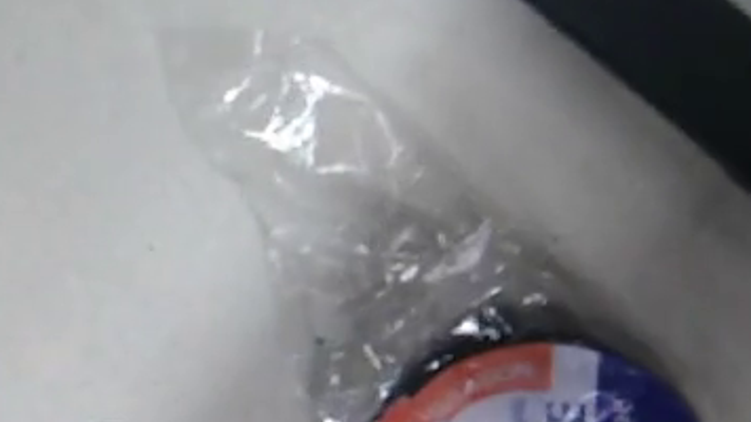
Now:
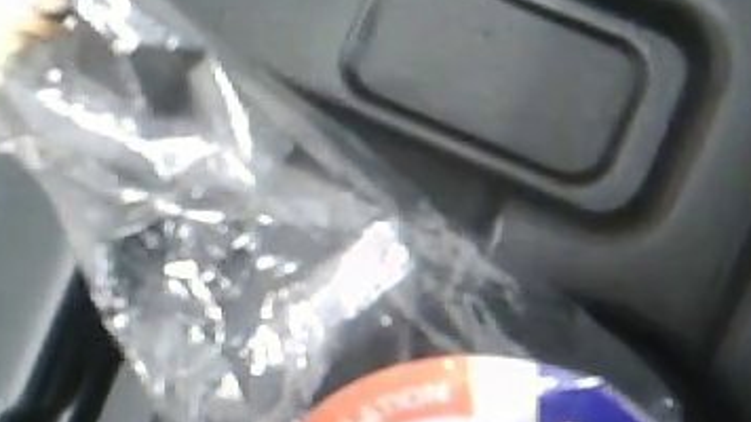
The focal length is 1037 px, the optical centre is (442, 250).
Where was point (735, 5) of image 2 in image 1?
out of view
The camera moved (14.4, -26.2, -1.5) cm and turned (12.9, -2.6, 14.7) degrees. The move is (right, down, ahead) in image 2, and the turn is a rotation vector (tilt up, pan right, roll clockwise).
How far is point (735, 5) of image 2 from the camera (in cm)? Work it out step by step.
Match in image 1: out of view, so can't triangulate
Estimated depth ≈ 13.6 cm
